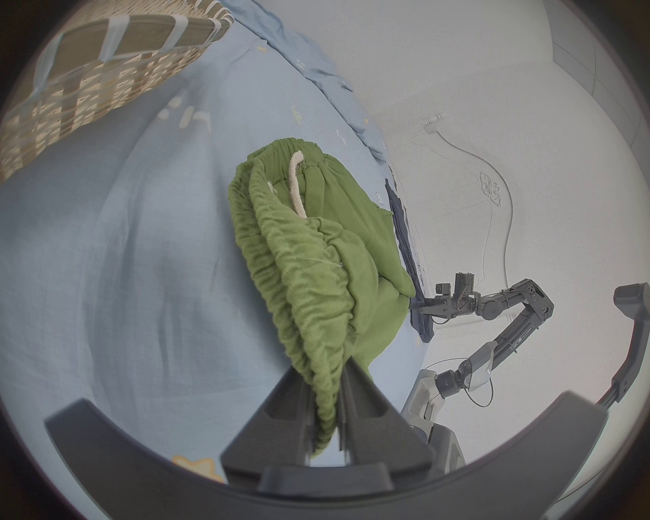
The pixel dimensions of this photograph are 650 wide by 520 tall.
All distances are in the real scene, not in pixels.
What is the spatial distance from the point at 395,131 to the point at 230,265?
5.389ft

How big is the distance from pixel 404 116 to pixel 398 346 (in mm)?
1724

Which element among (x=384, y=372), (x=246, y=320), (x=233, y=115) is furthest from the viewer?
(x=384, y=372)

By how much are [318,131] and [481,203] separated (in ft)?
3.256

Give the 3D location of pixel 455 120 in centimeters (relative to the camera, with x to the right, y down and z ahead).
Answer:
(93.2, -100.9, 85.8)

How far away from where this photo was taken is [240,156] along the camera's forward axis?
13.7 cm

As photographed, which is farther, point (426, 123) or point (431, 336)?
point (426, 123)

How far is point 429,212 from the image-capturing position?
937 millimetres

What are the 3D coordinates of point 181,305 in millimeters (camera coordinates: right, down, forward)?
(-80, 25, 79)

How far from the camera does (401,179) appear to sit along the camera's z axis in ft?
3.546

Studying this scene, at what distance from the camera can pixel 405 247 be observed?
66.0cm

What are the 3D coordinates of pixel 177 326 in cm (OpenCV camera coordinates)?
(-8.0, 3.6, 7.4)

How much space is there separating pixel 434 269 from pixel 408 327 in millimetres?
591

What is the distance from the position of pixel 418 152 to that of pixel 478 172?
43.1 centimetres

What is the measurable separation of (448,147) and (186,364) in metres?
1.452

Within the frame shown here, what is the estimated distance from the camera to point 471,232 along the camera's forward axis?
2.540 ft

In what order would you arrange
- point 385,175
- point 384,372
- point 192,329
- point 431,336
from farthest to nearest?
point 385,175
point 431,336
point 384,372
point 192,329

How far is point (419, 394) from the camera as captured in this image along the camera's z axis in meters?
0.388

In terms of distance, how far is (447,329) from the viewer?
775 mm

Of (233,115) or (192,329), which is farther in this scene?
(233,115)

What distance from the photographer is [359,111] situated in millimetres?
583

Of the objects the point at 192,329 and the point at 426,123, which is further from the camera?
the point at 426,123

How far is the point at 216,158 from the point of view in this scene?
0.379ft
